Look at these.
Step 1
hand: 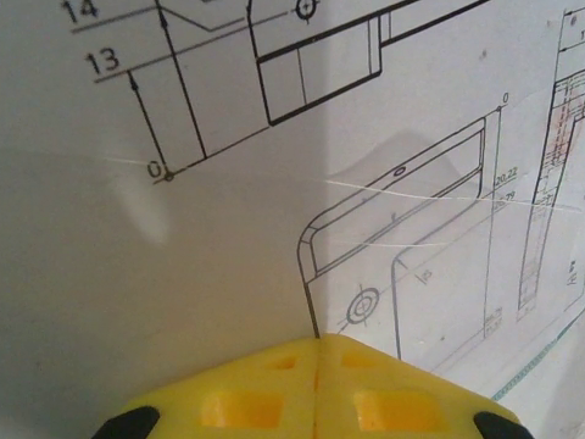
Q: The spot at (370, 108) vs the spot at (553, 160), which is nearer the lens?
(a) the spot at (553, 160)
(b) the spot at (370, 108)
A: (b) the spot at (370, 108)
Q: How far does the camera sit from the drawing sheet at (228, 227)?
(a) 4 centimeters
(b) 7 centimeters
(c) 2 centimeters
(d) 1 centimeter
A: (b) 7 centimeters
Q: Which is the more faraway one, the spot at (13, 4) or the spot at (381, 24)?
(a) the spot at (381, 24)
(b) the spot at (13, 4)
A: (a) the spot at (381, 24)
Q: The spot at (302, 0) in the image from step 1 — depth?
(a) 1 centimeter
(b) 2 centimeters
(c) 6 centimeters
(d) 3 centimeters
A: (c) 6 centimeters
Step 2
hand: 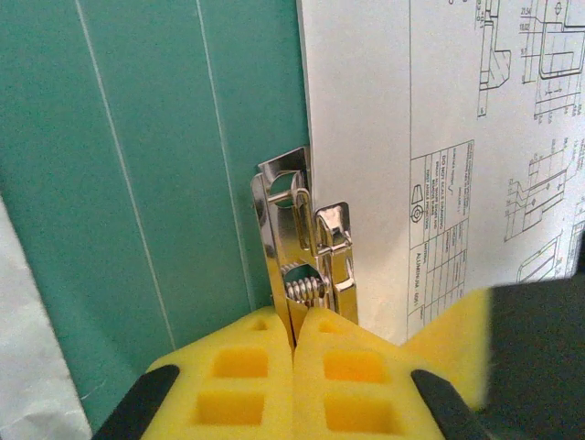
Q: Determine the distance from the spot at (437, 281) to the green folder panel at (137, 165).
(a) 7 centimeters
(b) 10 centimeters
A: (b) 10 centimeters
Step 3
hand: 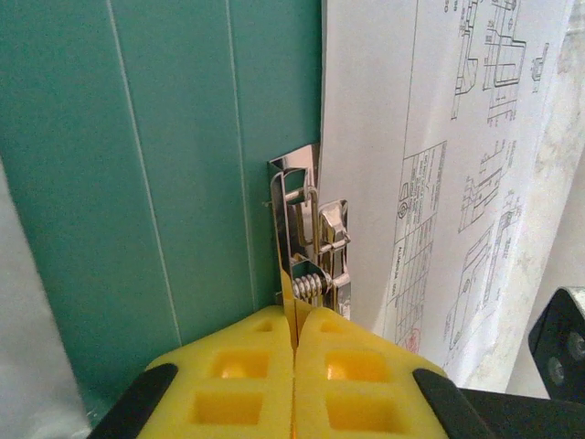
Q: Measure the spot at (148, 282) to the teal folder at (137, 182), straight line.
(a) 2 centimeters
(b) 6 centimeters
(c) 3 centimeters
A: (a) 2 centimeters
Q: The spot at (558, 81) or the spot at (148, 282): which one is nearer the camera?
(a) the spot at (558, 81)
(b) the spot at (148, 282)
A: (b) the spot at (148, 282)
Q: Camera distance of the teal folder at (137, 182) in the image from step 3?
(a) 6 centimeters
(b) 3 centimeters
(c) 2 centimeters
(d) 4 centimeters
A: (a) 6 centimeters
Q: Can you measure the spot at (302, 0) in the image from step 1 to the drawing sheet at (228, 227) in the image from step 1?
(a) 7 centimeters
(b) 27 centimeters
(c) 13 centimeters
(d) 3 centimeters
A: (d) 3 centimeters
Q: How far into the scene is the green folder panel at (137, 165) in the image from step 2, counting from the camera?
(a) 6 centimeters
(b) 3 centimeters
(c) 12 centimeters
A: (a) 6 centimeters
